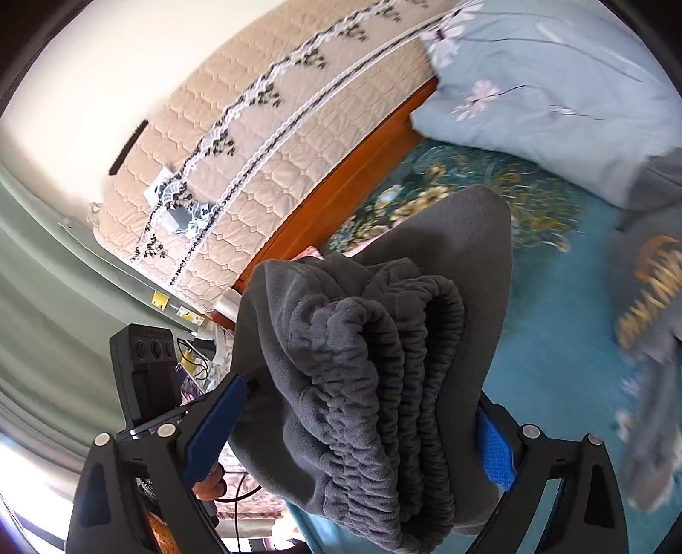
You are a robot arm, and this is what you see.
Tell me the distance from the viewpoint to pixel (393, 410). No need to be exact.
Approx. 8 cm.
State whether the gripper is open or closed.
Open, around the grey garment.
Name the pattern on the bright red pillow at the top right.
The pillow is light blue, with flowers.
How far away does pixel (241, 390) sit from the point where this was shot? No need to be exact.
Approx. 10 cm.
From this vantage point, how far off is the bunched elastic waistband at (384, 367)? No need to be exact.
Approx. 8 cm.
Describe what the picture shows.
A gripper with black fingers is at a folded dark grey garment with a gathered waistband, above a teal floral bedspread with a light blue pillow and another grey garment nearby.
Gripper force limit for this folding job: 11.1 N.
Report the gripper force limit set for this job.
The gripper force limit is 11.1 N.
